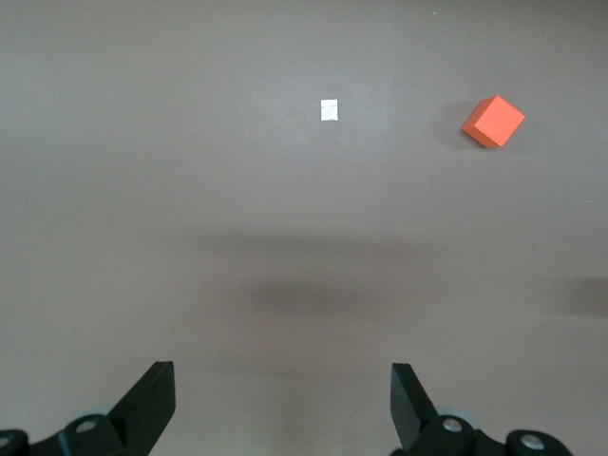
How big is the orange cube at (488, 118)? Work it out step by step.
Actual size ~ 6.1 cm
Opposite edges: (475, 108), (511, 135)
Size in the image = sqrt((511 - 475)**2 + (135 - 108)**2) = 45 px
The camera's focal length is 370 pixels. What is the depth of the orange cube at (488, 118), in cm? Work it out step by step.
Distance from the camera = focal length * actual size / size in the image = 370 * 6.1 / 45 = 50.2 cm
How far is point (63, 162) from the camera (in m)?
0.567
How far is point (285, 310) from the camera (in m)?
0.601
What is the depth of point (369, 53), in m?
0.520
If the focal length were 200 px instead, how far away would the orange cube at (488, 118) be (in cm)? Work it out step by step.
Distance from the camera = focal length * actual size / size in the image = 200 * 6.1 / 45 = 27.1 cm
